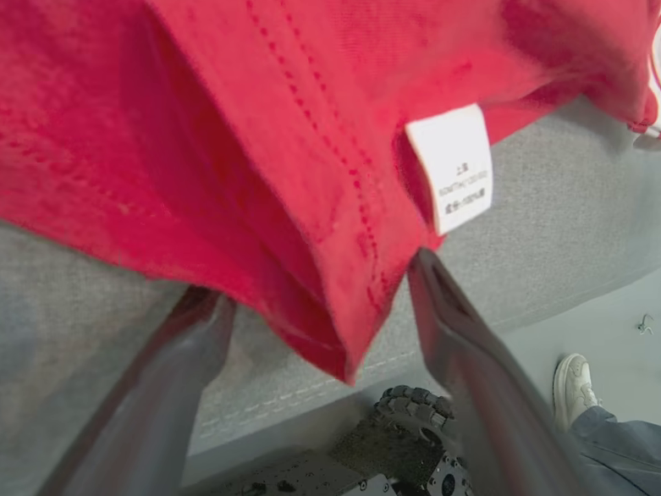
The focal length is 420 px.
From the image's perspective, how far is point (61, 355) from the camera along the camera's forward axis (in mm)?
83

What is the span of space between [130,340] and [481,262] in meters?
0.15

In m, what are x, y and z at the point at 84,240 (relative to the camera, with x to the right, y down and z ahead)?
(-0.049, -0.001, 0.079)

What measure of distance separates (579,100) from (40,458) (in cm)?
27.7

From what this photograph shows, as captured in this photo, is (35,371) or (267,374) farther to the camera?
(267,374)

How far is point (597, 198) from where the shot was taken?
0.26m

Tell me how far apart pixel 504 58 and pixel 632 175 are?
0.25 meters

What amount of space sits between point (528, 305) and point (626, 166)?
0.16 m

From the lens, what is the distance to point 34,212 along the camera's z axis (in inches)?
2.87

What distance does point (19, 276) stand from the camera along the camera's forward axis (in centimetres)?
7.5

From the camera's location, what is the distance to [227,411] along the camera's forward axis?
0.11 m

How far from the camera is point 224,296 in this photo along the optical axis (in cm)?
8.8

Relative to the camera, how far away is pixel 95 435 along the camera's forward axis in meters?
0.06

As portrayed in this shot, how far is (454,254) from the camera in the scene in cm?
16.9

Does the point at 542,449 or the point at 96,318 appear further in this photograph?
the point at 96,318

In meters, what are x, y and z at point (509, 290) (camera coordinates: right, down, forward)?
(0.088, 0.021, 0.207)

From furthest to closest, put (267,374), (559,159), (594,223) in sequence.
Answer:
(594,223) > (559,159) > (267,374)

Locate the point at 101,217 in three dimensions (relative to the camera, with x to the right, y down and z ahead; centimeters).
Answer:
(-4.5, -0.6, 7.9)

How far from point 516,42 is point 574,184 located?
0.457 feet

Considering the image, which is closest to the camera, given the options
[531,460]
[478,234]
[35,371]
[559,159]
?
[531,460]

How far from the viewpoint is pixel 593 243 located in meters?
0.28

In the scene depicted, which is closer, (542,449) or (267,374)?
(542,449)
